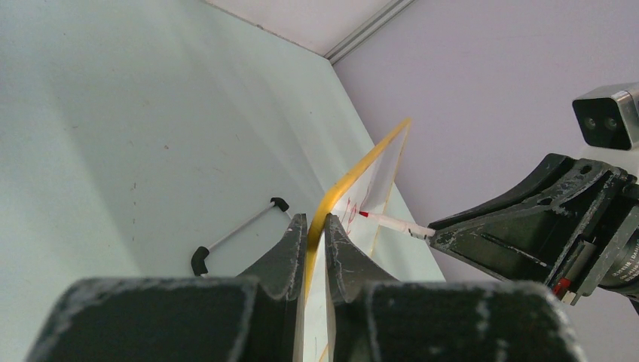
What's the depth of the marker in this frame?
A: 89.4 centimetres B: 46.1 centimetres C: 23.8 centimetres D: 173.3 centimetres
-> C
Test item: indicate whether the marker is located left or right of the gripper.
A: left B: right
-> B
